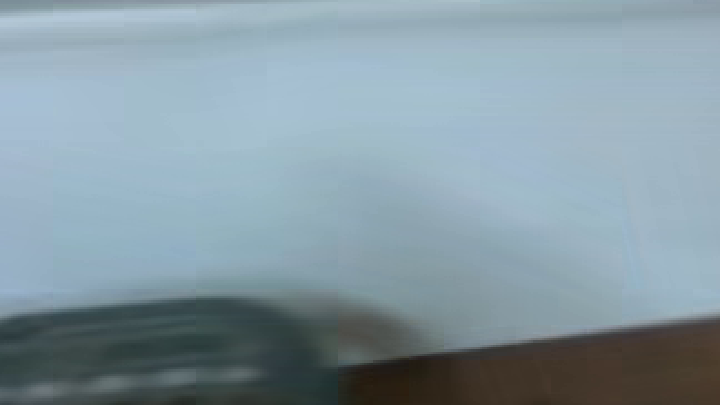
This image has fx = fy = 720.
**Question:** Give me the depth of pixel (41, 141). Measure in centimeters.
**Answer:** It's roughly 53.5 cm from the lens.

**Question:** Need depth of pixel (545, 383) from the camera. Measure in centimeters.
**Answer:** Looks like 68.6 cm.

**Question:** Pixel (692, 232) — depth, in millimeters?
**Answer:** About 644 mm.

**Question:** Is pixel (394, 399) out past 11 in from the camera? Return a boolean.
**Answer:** True

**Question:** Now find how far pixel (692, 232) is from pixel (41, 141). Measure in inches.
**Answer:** approx 21.4 in

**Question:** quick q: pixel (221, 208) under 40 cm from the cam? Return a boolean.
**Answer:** False

